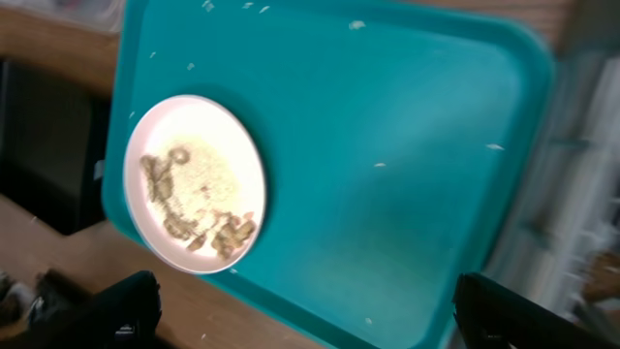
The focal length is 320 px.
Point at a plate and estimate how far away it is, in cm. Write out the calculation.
Location: (186, 116)
Opposite edges: (171, 98), (218, 270)
Span in pixels = √((218 - 171)² + (270 - 98)²) = 178 px
Physical span ≈ 18.8 cm
Distance = focal length × physical span / span in pixels = 320 × 18.8 / 178 = 33.8 cm
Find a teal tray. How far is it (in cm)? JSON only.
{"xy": [410, 93], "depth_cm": 25.9}
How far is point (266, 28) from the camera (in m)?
0.302
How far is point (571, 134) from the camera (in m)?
0.169
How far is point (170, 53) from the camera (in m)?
0.348
